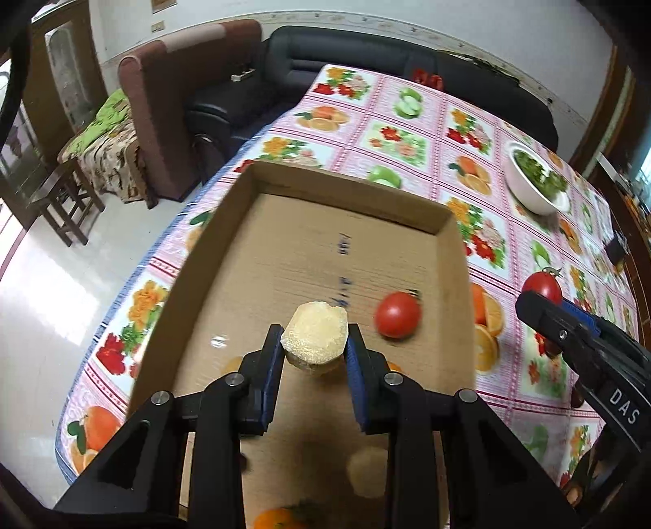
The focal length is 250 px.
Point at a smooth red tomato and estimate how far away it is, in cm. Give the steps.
Pixel: (397, 314)
Endpoints: (398, 291), (398, 338)
Size in pixels = 338 - 291 = 47 px
Real size ~ 3.2 cm
Depth = focal length * real size / size in pixels = 250 * 3.2 / 47 = 17.0 cm
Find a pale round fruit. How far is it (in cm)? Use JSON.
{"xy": [365, 472], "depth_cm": 12.2}
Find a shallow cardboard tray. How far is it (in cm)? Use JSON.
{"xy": [443, 222], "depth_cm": 22.1}
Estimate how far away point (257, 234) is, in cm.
21.8
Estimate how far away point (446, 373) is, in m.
0.158
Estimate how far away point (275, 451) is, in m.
0.128
